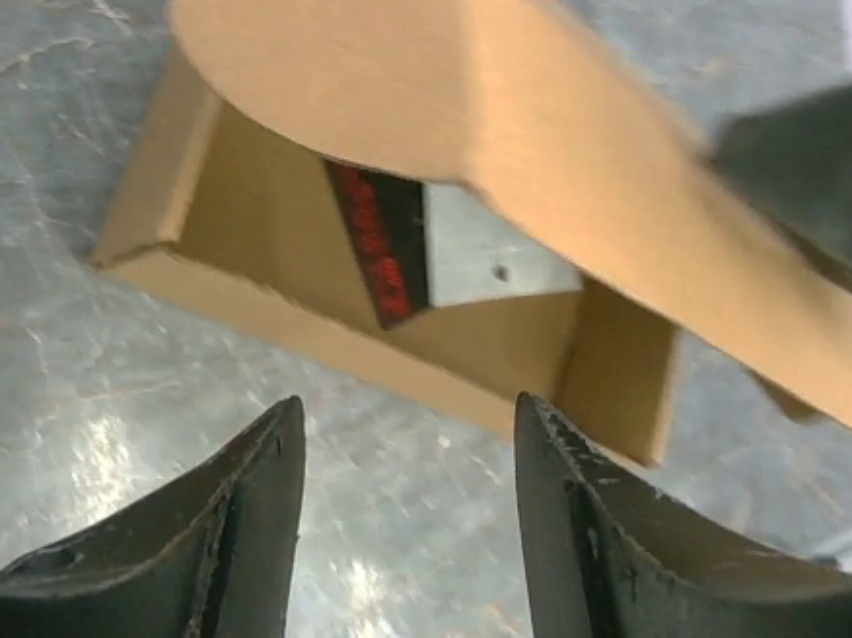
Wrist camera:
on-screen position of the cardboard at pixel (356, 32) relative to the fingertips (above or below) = above
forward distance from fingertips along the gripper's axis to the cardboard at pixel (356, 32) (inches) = 1.7
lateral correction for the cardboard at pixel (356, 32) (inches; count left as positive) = 0.3
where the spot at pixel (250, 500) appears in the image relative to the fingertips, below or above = below
